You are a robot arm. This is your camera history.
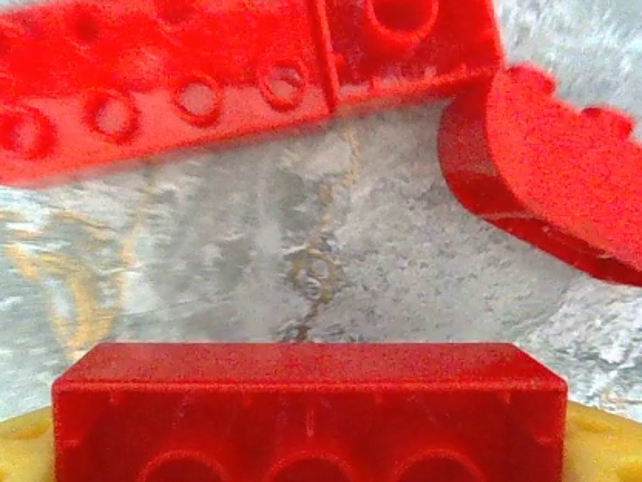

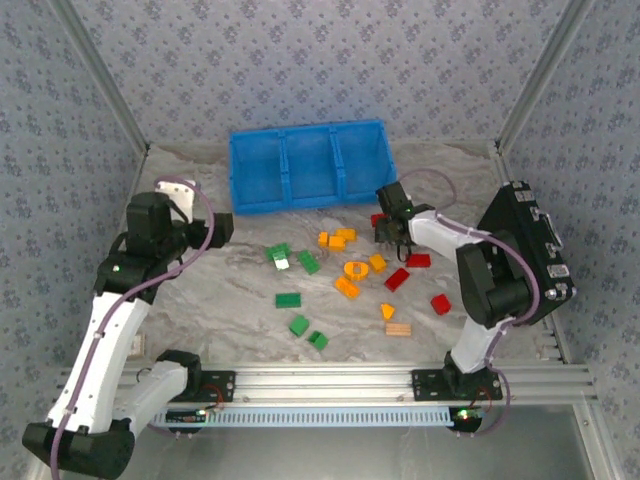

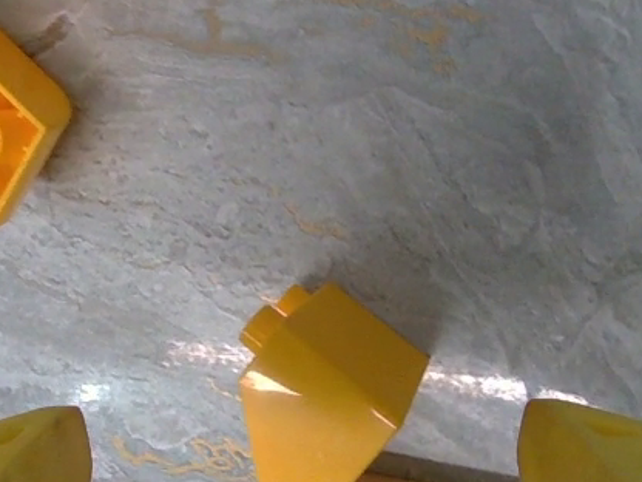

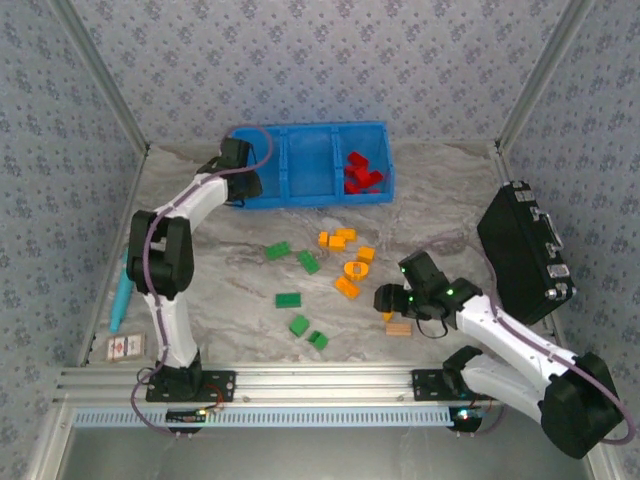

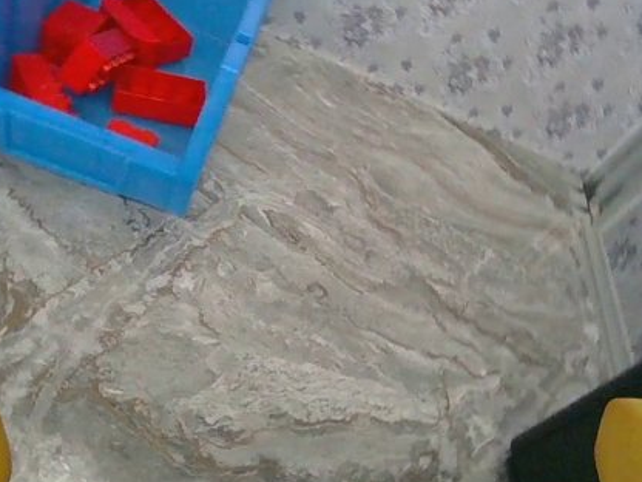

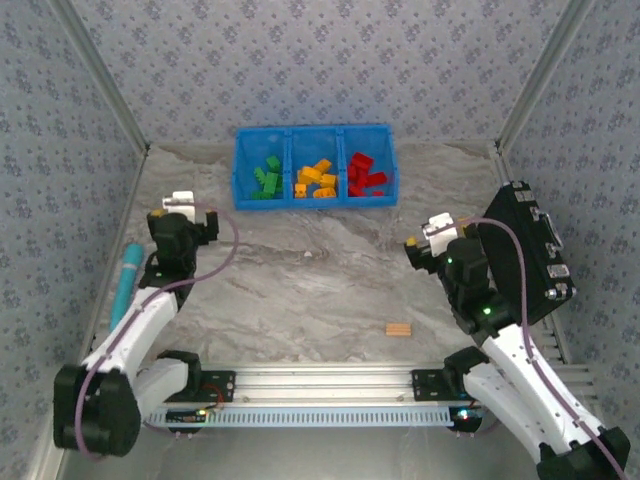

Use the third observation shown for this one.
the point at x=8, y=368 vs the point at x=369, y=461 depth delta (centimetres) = 7.1
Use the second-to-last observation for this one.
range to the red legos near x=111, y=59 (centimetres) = 38.2
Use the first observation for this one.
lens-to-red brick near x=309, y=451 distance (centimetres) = 7.1
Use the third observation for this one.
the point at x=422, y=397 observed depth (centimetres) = 14.0
